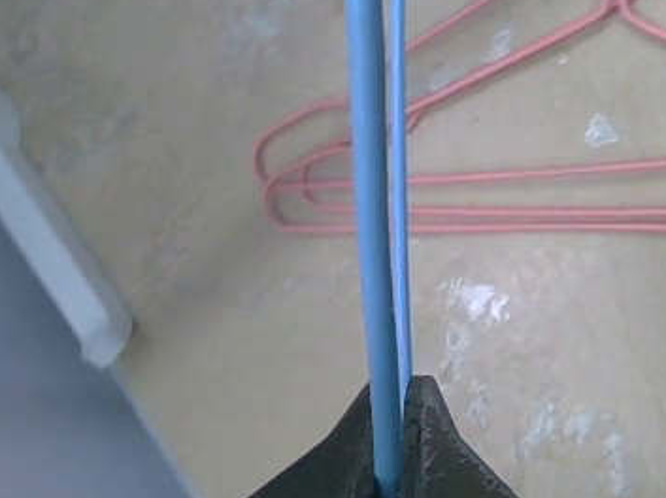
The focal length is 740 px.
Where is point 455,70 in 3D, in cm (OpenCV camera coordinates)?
(6.7, -9.7, 39.5)

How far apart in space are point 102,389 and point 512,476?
289mm

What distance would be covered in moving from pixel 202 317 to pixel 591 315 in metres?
0.242

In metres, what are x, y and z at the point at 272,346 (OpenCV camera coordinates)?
(-0.036, 0.060, 0.459)

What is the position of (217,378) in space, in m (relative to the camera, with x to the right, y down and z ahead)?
(-0.071, 0.082, 0.478)

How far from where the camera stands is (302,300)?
44.7 cm

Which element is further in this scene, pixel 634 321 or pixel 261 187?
pixel 261 187

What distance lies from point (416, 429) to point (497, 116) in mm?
304

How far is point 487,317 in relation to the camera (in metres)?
0.397

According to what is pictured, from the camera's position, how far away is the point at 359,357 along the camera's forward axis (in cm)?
43.3

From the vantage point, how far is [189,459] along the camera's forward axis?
49.4 cm

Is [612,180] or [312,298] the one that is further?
[312,298]

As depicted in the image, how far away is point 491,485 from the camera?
8.6 centimetres

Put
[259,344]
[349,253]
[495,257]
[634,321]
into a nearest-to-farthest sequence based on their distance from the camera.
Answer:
[634,321] → [495,257] → [349,253] → [259,344]

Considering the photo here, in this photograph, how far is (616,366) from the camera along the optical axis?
36.9 cm

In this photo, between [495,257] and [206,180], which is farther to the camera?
[206,180]

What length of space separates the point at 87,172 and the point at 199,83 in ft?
0.337

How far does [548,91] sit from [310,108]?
138mm

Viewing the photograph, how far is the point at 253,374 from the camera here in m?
0.466

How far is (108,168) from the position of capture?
0.502m

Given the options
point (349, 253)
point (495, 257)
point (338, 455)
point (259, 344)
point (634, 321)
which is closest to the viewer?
point (338, 455)

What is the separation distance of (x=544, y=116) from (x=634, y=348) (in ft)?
0.428

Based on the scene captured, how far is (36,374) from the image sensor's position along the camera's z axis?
0.521 meters
